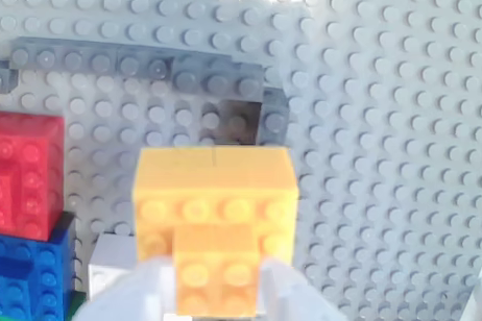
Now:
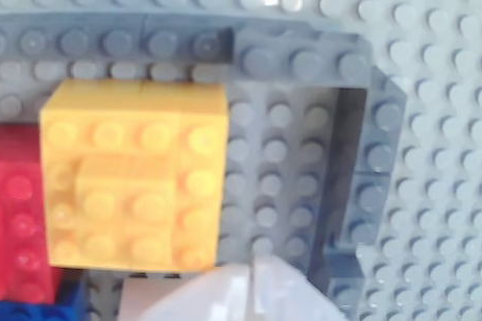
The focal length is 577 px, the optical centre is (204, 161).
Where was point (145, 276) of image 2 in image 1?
[114, 233]
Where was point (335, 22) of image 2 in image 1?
[251, 56]
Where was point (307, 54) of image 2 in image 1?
[218, 78]
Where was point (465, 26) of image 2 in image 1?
[354, 60]
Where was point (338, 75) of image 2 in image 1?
[238, 92]
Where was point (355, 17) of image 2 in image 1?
[266, 52]
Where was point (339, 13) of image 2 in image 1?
[254, 49]
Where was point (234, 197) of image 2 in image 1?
hidden
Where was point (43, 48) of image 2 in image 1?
[53, 63]
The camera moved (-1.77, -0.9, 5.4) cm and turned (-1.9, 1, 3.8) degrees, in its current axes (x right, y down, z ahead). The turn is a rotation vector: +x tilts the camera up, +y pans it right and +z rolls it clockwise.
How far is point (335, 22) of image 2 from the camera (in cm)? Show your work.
Match in image 1: (251, 56)
Lens distortion: too large to triangulate
Depth by eye ≈ 11.2 cm
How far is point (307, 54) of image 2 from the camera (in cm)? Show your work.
Match in image 1: (218, 78)
Lens distortion: small
Without the rotation = (218, 78) rotated by (1.9, -1, -3.8) degrees = (202, 58)
Disparity in x = 202 - 307 = -105 px
Pixels from centre = 202 - 204 = -2 px
Depth = (focal length * move right - pixels from centre * move ahead) / disparity = (577 * (-1.77) - (-2) * 5.4) / (-105) = (-1021.29 - (-10.8)) / (-105) = -1010.49 / (-105) = 9.6 cm
